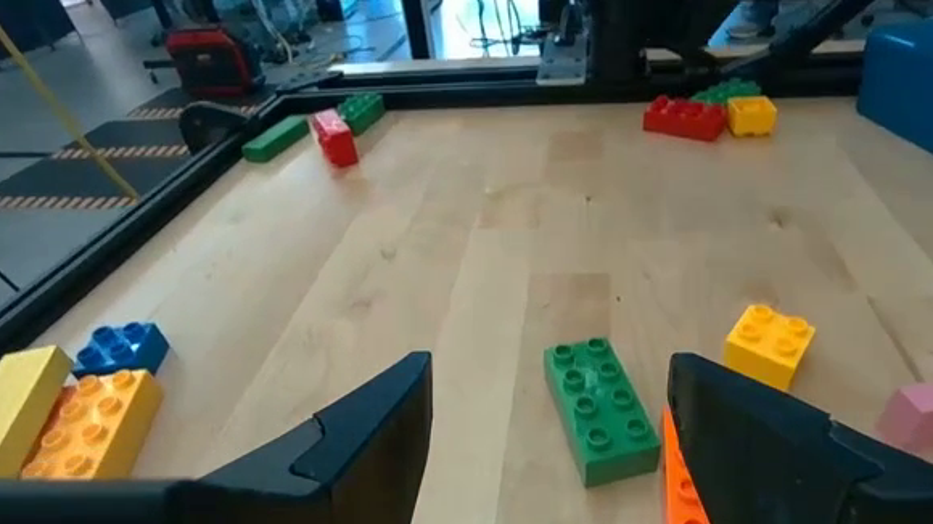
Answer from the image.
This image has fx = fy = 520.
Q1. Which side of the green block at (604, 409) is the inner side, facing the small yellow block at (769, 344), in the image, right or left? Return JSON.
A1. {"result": "right"}

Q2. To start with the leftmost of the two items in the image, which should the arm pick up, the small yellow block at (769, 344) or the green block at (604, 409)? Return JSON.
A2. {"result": "the green block"}

